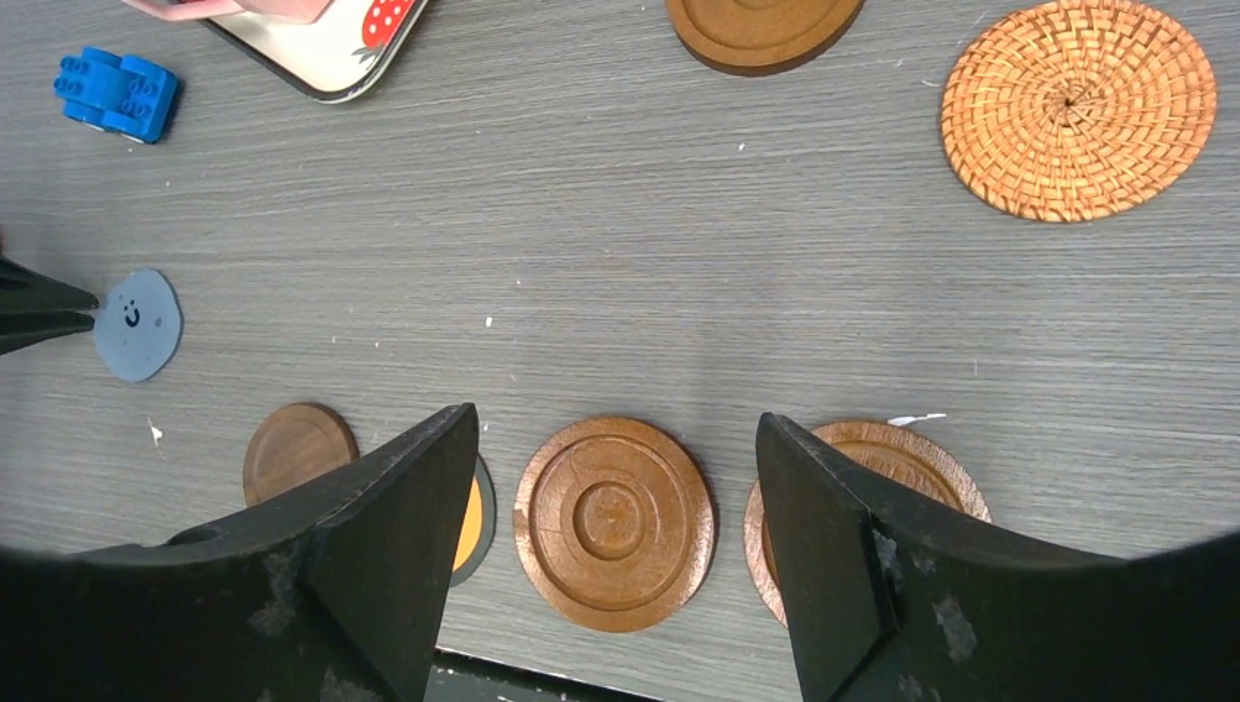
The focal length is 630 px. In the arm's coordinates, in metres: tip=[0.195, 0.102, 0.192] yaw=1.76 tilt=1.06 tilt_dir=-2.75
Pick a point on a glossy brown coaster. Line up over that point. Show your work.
Glossy brown coaster: at (613, 512)
Spot straight below the gripper: (736, 436)
Error right in the picture ≈ -0.064 m
Error up in the picture ≈ -0.041 m
Picture right, in the arm's axes = (cos(yaw), sin(yaw)) = (cos(1.76), sin(1.76)) = (-0.188, 0.982)
Picture up, in the arm's axes = (-sin(yaw), cos(yaw)) = (-0.982, -0.188)
Move = error right × picture right + error up × picture up = -0.064 × (-0.188, 0.982) + (-0.041) × (-0.982, -0.188) = (0.052, -0.055) m
Goal = tip + move = (0.195, 0.102) + (0.052, -0.055) = (0.247, 0.047) m
Distance to move = √(0.052² + (-0.055)²) = 0.076 m
Lined up to begin with (within 0.02 m)? 0.076 ≥ 0.02, so no
